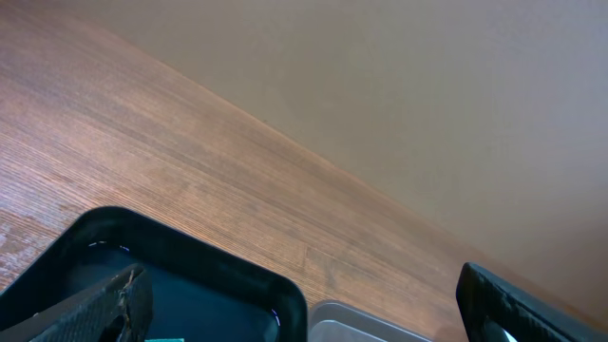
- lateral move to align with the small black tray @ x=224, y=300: Left by 3in
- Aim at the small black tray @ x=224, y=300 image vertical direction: Down
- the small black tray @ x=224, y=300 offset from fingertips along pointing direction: 5in
